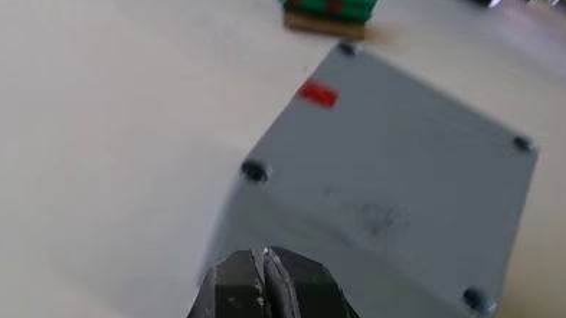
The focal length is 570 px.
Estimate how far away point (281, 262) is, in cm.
8.3
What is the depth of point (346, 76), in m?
0.177
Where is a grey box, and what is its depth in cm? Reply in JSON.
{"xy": [378, 177], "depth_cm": 15.2}
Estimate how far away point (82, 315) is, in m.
0.173
